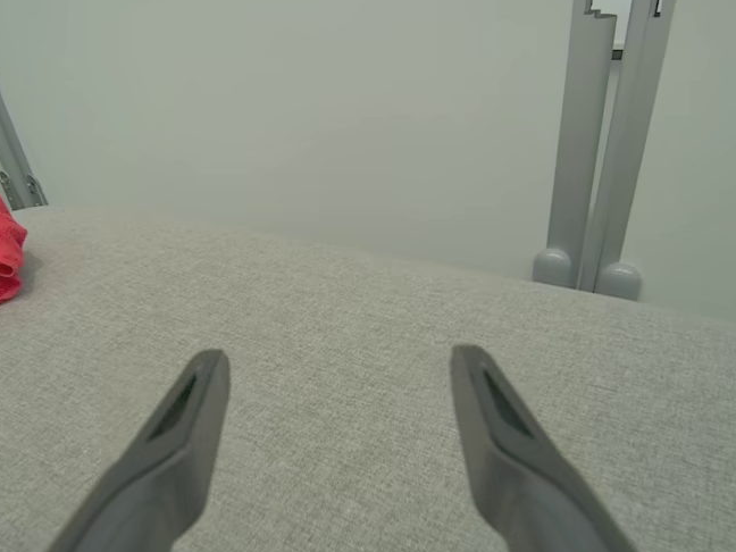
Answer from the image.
Could you estimate how far the spot at pixel (140, 301) is from the camera, in inches? No need to be exact. Don't use digits.
=> Thirteen inches.
Can you tell how far the spot at pixel (487, 184) is from the camera, in inches? No need to be exact. Don't use digits.
=> Twenty-five inches.
ok so the spot at pixel (0, 65) and the spot at pixel (553, 64), which one is further away from the camera in this shot
=> The spot at pixel (0, 65).
what depth is the spot at pixel (94, 360) at
Report lengths in inches. No need to be exact. Don't use digits.
=> Eleven inches.
Given the spot at pixel (387, 433) and the spot at pixel (586, 264), return the one closer to the camera.
=> The spot at pixel (387, 433).
